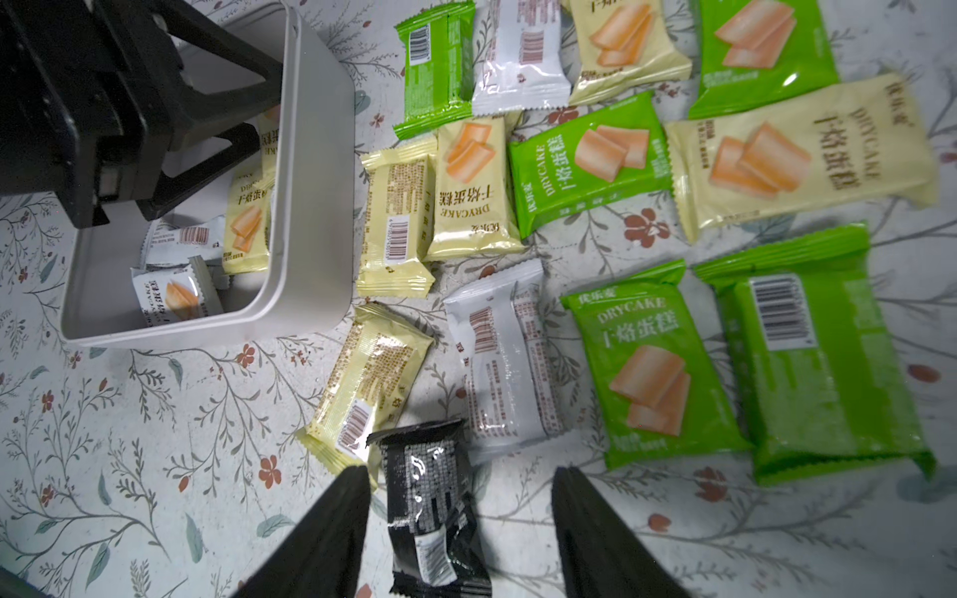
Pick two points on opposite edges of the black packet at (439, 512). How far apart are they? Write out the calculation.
Actual span ≈ 4.1 cm
Opposite edges: (388, 520), (473, 507)
Apparent span = √((473 - 388)² + (520 - 507)²) = 86 px
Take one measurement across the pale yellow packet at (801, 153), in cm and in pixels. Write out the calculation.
Actual span ≈ 4.4 cm
Opposite edges: (793, 98), (810, 210)
Apparent span = √((810 - 793)² + (210 - 98)²) = 113 px
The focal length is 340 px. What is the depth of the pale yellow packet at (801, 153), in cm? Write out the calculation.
Depth = focal length × actual span / apparent span = 340 × 4.4 / 113 = 13.2 cm
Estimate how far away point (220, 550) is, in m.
0.21
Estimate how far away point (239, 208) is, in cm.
24.0
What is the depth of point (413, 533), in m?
0.14
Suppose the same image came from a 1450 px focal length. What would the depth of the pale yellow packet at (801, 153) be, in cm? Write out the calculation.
Depth = focal length × actual span / apparent span = 1450 × 4.4 / 113 = 56.5 cm
